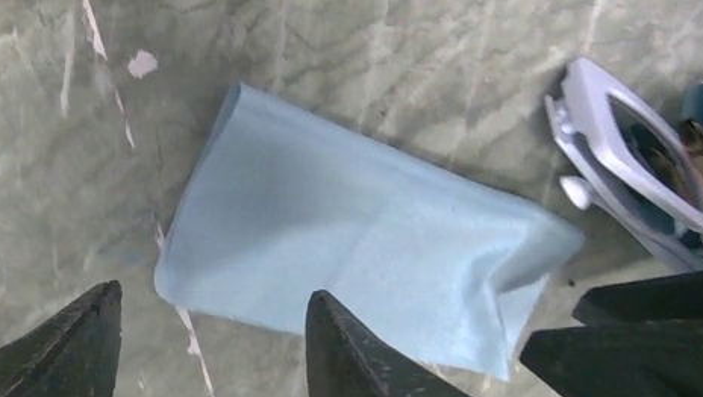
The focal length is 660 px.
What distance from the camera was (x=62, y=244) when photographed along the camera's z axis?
0.162 metres

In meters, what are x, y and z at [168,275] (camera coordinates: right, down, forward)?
(-0.051, 0.022, 0.179)

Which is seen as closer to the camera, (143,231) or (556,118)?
(143,231)

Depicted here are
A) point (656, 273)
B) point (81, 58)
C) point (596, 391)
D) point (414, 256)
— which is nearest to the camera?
point (81, 58)

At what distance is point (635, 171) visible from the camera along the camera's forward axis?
0.644 feet

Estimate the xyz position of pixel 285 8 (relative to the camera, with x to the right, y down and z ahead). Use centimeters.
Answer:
(-1.7, -4.9, 17.0)

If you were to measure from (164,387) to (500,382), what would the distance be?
13.0cm

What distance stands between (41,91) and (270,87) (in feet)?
0.194

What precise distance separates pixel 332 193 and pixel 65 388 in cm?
11.3

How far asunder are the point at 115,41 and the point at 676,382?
165 mm

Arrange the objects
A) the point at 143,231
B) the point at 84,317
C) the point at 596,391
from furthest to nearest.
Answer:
the point at 596,391 → the point at 143,231 → the point at 84,317

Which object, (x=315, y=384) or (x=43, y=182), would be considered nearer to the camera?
(x=315, y=384)

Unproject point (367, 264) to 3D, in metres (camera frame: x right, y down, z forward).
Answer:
(0.004, 0.021, 0.210)

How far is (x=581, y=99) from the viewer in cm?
20.6

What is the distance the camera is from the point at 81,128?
0.155 meters

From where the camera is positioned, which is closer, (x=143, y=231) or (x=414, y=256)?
(x=143, y=231)

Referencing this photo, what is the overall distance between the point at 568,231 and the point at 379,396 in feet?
0.573

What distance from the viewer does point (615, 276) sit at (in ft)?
0.872

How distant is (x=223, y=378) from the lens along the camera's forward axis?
198 mm

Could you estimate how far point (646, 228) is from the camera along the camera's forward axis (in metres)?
0.244

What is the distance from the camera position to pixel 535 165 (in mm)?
228

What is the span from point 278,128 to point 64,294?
2.91 inches

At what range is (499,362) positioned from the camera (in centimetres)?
24.7
